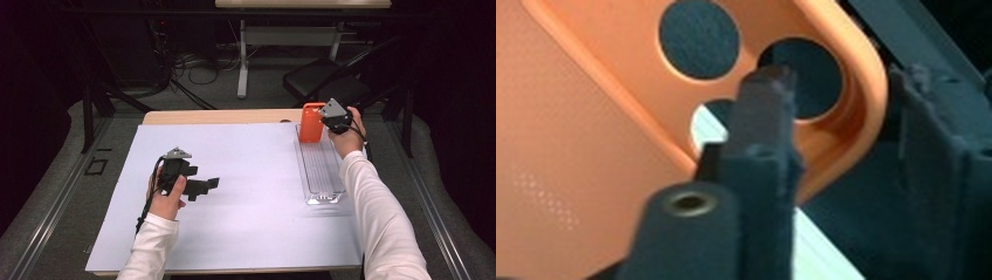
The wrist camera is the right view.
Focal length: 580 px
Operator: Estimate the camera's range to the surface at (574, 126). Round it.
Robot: 10 centimetres
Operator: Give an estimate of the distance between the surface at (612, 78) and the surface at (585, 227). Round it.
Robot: 3 centimetres
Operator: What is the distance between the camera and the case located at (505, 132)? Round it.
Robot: 11 centimetres
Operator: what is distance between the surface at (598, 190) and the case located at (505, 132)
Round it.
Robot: 2 centimetres
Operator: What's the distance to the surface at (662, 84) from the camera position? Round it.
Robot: 10 centimetres
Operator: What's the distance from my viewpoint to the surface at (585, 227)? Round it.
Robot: 12 centimetres
